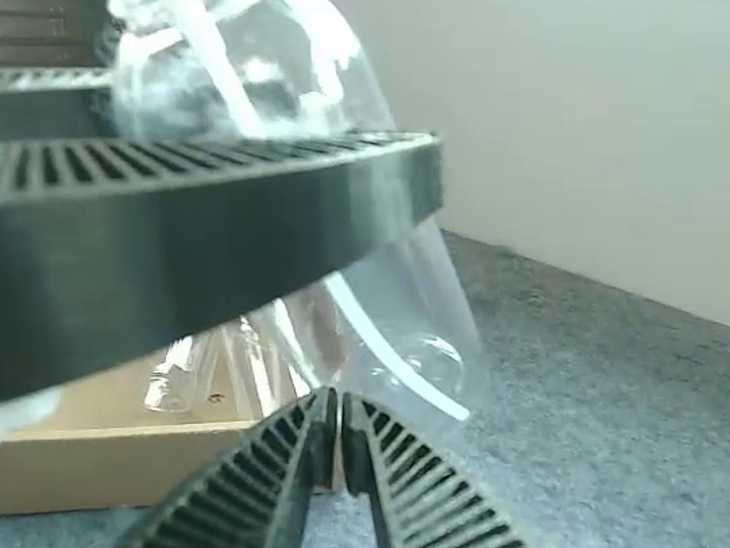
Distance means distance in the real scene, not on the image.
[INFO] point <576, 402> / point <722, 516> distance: 0.085 m
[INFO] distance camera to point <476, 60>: 0.460 m
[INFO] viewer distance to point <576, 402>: 0.324 m
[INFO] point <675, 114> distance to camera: 0.388 m
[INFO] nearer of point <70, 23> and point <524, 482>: Point <524, 482>
